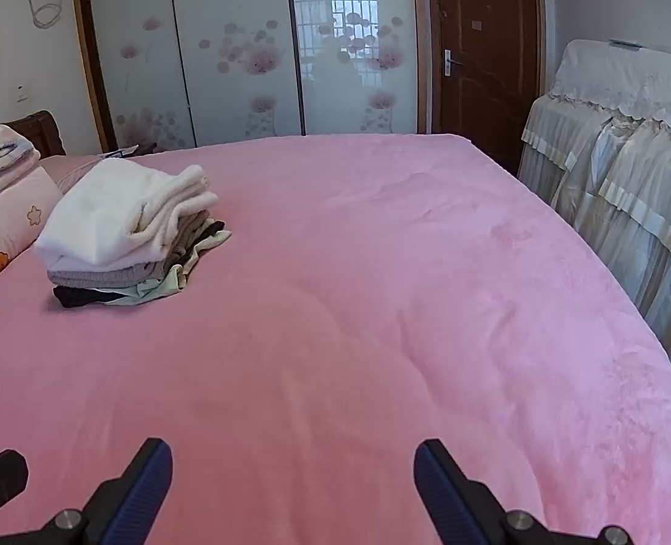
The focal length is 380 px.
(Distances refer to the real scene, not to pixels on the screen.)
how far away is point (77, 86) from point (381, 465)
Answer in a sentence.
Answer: The real-world distance between point (381, 465) and point (77, 86) is approximately 270.4 centimeters.
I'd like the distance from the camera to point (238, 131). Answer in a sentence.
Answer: The camera is separated from point (238, 131) by 222.8 centimeters.
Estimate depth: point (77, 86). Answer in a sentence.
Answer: Measured from the camera, point (77, 86) is 181.9 centimeters away.
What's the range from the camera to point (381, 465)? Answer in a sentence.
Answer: The depth of point (381, 465) is 31.1 centimeters.
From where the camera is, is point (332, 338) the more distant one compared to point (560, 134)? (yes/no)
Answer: no
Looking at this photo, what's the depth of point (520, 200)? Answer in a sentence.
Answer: From the lens, point (520, 200) is about 89.6 centimeters away.
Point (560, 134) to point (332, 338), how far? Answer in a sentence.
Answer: The vector from point (560, 134) to point (332, 338) has a length of 166.8 centimeters.
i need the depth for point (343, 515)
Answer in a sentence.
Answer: Point (343, 515) is at a depth of 26.9 centimeters.
